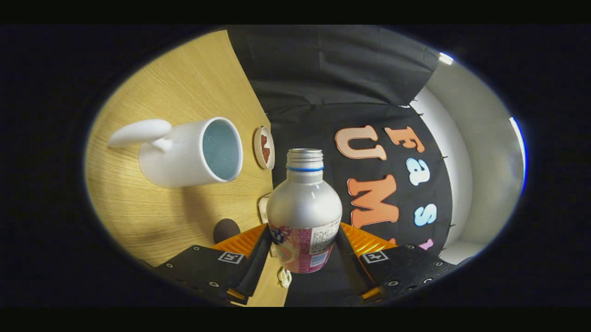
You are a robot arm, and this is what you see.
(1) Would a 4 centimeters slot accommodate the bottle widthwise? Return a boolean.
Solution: false
